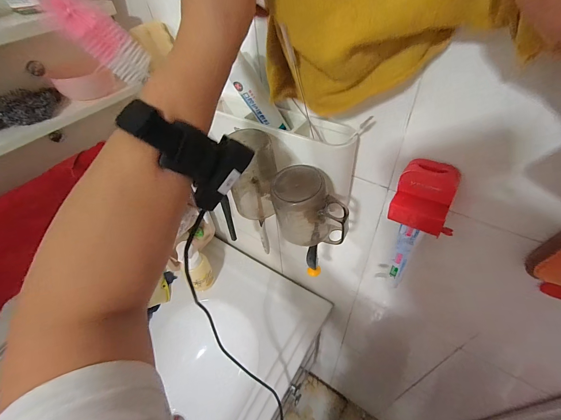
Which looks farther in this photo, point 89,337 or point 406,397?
point 406,397

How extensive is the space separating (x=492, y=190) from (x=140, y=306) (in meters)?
0.358

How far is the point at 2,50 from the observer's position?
0.369 meters

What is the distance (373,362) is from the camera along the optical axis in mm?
1133

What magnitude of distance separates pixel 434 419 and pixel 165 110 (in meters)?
1.357

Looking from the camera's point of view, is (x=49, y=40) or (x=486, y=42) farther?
(x=49, y=40)

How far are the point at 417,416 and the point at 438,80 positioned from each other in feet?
4.164

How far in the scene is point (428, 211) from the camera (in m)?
0.308

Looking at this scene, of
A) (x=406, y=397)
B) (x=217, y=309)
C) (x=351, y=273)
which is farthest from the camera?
(x=406, y=397)

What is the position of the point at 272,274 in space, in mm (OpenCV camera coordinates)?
(-21, 171, 736)

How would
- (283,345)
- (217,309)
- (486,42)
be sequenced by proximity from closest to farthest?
(486,42), (283,345), (217,309)

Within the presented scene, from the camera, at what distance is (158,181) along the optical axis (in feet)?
0.640

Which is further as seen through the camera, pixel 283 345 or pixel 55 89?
pixel 283 345

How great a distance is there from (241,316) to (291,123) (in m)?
0.498

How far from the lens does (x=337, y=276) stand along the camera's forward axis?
0.593 meters

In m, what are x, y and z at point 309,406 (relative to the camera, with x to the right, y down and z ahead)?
(0.125, 0.836, 1.177)

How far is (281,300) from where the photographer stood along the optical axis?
2.265 ft

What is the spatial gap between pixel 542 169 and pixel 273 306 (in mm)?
575

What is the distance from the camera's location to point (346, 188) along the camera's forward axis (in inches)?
15.13

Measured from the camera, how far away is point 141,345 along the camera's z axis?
206mm

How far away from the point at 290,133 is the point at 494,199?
0.241 meters

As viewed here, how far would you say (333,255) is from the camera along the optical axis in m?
0.547

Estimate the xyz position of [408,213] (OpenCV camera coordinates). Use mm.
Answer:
(149, 4, 322)
